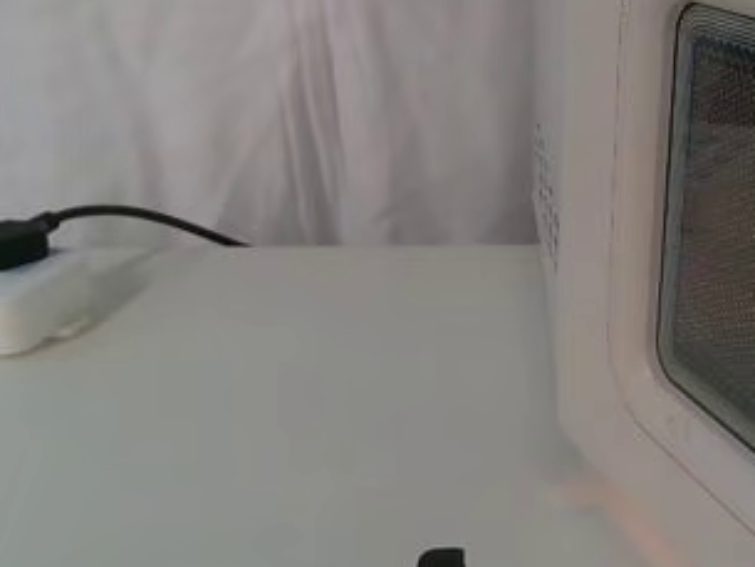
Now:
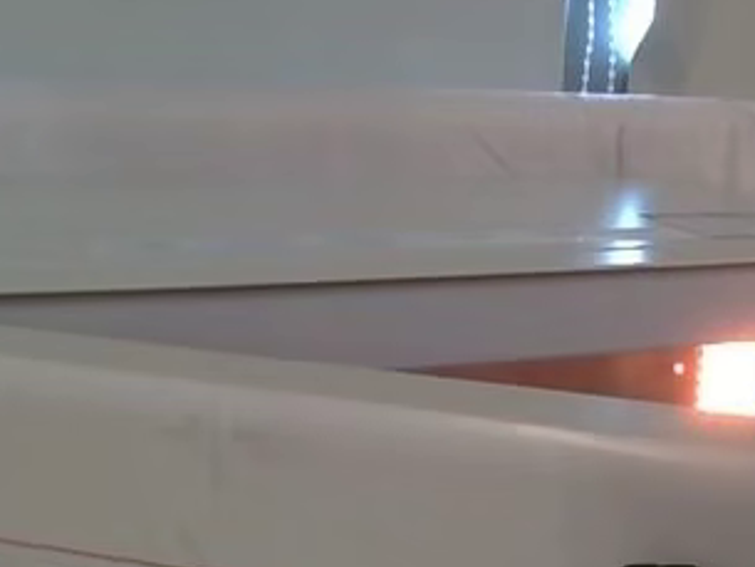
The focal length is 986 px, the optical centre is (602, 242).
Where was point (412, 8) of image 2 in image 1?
out of view
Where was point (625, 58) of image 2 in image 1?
out of view
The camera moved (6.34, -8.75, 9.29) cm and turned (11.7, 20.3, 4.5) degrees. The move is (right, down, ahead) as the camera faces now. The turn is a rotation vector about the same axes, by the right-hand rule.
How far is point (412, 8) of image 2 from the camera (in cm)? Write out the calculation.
Match in image 1: out of view, so can't triangulate
Depth by eye ≈ 84.6 cm
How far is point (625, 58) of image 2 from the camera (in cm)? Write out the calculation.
Match in image 1: out of view, so can't triangulate
Depth by eye ≈ 93.6 cm
